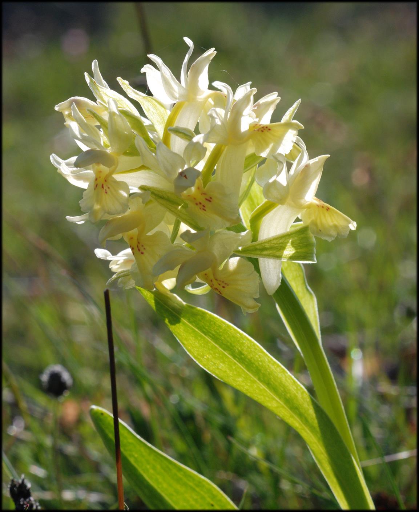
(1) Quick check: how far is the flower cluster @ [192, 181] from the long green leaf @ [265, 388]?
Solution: The flower cluster @ [192, 181] and the long green leaf @ [265, 388] sit about 53 millimetres from each other.
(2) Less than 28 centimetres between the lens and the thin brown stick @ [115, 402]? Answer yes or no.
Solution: yes
